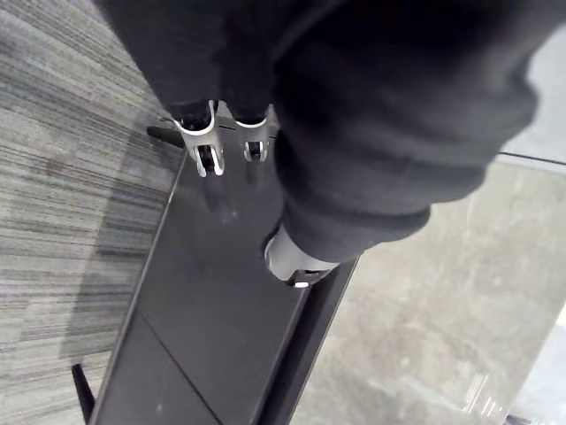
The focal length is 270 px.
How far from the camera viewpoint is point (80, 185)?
0.586 metres

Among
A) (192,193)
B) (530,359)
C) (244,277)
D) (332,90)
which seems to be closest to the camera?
(332,90)

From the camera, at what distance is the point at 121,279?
0.729 meters

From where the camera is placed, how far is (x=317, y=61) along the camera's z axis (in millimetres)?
53

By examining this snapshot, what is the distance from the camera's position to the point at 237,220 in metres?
0.374

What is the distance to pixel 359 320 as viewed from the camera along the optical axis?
25.7 centimetres

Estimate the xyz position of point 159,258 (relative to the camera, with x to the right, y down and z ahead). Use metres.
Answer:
(-0.233, 0.067, 0.478)

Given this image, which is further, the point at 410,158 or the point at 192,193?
the point at 192,193

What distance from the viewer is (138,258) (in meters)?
0.745

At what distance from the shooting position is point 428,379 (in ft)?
0.719

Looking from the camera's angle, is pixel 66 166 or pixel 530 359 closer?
pixel 530 359

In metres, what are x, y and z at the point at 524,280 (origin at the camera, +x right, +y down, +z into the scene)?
(0.173, 0.044, 0.199)

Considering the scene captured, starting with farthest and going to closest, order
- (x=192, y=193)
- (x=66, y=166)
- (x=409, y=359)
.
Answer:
(x=66, y=166)
(x=192, y=193)
(x=409, y=359)

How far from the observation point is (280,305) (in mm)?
311

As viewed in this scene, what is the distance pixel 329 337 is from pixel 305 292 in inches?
1.99

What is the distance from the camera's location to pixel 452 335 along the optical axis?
0.707 ft

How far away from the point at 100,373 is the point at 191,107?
984 millimetres

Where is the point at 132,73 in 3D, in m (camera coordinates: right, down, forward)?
(-0.344, -0.319, 0.585)

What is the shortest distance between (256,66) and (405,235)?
0.062m

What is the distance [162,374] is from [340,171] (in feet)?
1.587

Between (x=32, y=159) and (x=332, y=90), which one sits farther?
(x=32, y=159)

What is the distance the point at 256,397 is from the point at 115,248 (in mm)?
571

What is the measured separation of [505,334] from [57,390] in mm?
993
